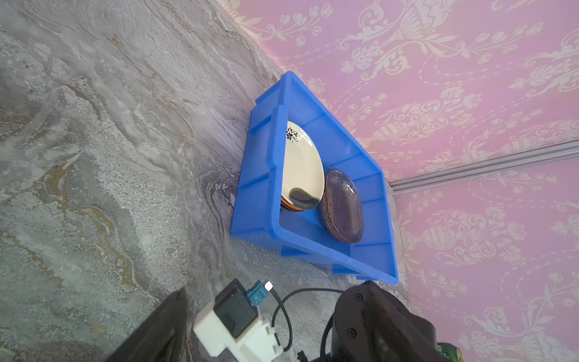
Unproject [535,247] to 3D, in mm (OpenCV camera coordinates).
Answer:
(688, 171, 703)

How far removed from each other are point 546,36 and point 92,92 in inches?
30.12

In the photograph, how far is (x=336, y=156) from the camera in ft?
1.72

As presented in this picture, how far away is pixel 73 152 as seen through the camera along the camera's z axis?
202 millimetres

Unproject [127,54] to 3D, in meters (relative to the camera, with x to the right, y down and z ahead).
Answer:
(-0.194, -0.142, 0.259)

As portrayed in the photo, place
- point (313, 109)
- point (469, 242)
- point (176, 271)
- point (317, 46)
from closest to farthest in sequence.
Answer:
1. point (176, 271)
2. point (313, 109)
3. point (317, 46)
4. point (469, 242)

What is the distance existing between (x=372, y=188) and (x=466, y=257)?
472 mm

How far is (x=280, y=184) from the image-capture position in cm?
26.9

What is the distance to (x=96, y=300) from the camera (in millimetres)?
195

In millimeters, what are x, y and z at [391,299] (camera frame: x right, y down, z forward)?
(78, 85, 188)

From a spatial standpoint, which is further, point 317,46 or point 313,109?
point 317,46

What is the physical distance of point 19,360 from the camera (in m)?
0.16

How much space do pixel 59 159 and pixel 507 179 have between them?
1084mm

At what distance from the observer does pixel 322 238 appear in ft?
1.56

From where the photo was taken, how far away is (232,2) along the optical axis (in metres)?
0.43

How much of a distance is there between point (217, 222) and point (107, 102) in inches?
7.01

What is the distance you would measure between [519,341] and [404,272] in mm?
284

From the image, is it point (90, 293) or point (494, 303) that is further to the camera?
point (494, 303)

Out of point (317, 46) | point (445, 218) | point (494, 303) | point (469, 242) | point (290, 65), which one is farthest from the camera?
point (445, 218)

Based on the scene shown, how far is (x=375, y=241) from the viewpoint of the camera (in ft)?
1.73

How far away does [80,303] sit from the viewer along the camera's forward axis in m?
0.19

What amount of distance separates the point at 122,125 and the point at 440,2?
0.55 m
